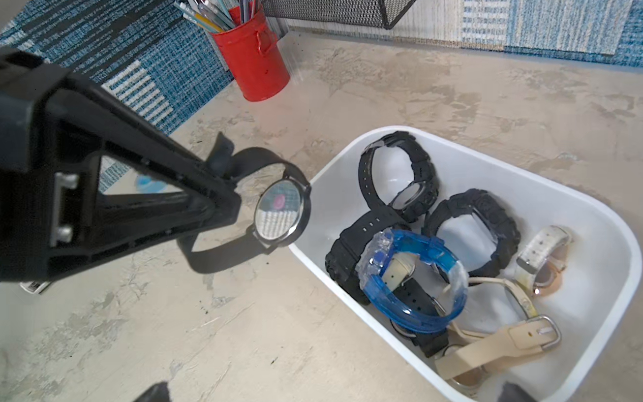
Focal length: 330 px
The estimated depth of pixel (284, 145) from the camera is 500 millimeters.
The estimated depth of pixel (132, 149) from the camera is 130 millimeters.
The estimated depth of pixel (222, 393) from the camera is 297 millimeters.
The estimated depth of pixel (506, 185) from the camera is 274 millimeters.
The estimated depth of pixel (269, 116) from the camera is 563 millimeters.
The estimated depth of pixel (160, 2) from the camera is 636 millimeters.
